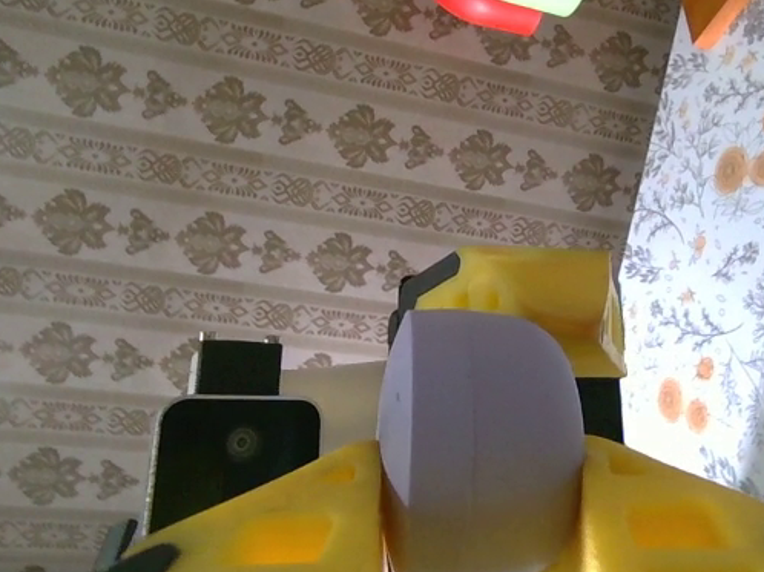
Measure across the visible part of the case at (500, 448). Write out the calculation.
Actual size: about 2.8 cm
Opposite edges: (379, 448), (583, 448)
Apparent size = 583 - 379 = 204 px
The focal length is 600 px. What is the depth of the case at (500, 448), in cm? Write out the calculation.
Distance = focal length * actual size / apparent size = 600 * 2.8 / 204 = 8.2 cm
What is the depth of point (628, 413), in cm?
58.3
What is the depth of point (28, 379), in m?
0.625
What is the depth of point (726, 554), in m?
0.061
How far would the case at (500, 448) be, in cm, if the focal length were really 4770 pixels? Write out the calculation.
Distance = focal length * actual size / apparent size = 4770 * 2.8 / 204 = 65.5 cm
